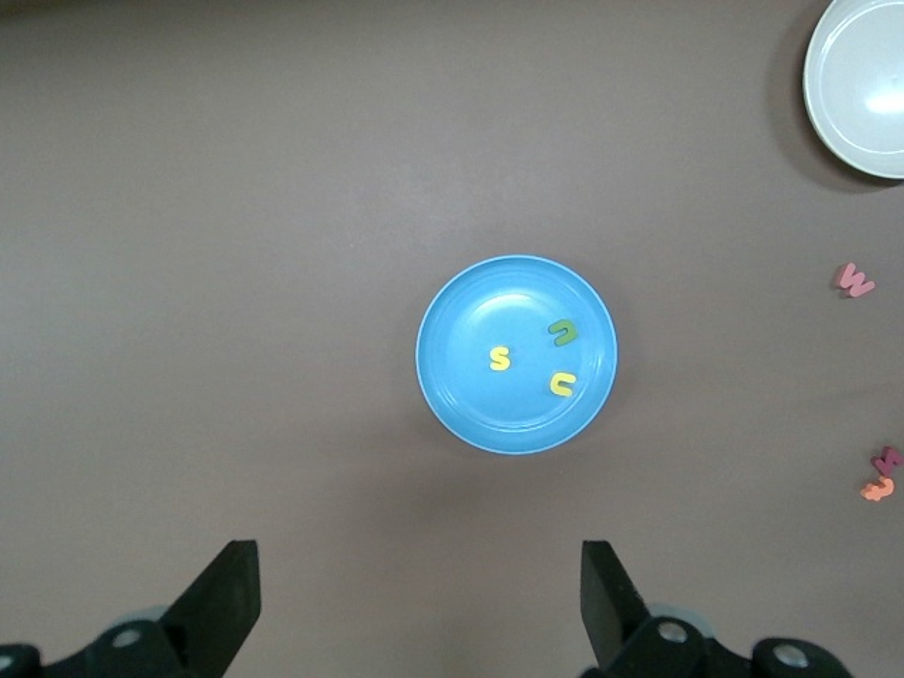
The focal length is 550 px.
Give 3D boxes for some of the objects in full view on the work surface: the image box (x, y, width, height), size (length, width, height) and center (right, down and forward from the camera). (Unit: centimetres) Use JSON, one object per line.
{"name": "blue plate", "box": [415, 256, 202, 199], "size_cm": [19.2, 19.2, 2.0], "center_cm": [6.4, 1.6, 55.0]}

